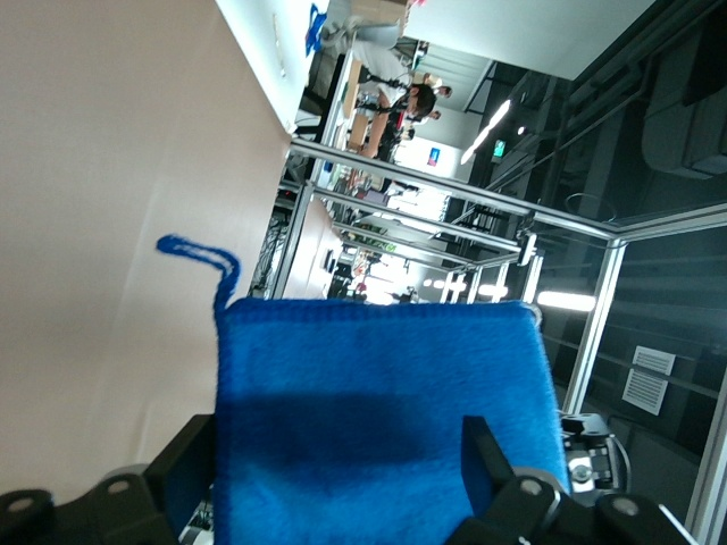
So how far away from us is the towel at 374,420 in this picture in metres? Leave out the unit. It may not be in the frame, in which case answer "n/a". 0.152
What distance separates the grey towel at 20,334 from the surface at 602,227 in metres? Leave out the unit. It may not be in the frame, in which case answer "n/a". n/a
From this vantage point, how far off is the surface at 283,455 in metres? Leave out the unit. 0.145
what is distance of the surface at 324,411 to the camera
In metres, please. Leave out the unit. 0.150
